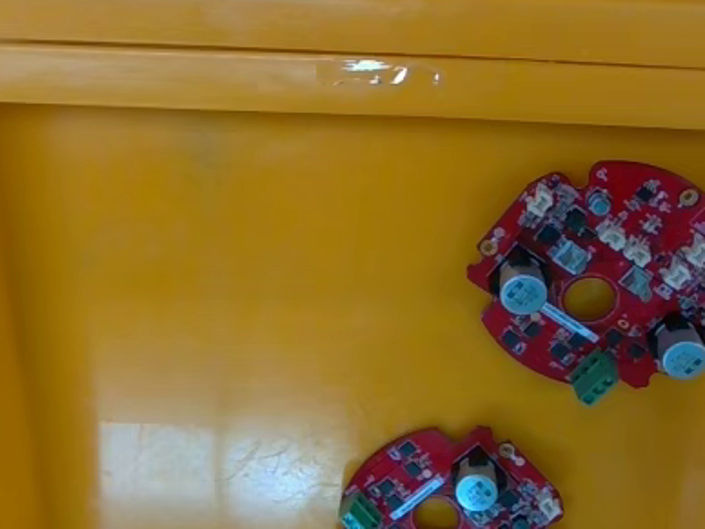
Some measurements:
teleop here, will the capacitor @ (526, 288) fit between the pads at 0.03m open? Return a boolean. True
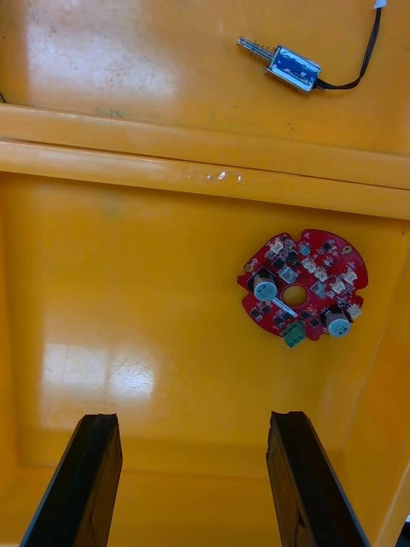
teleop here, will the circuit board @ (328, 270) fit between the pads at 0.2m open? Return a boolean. True
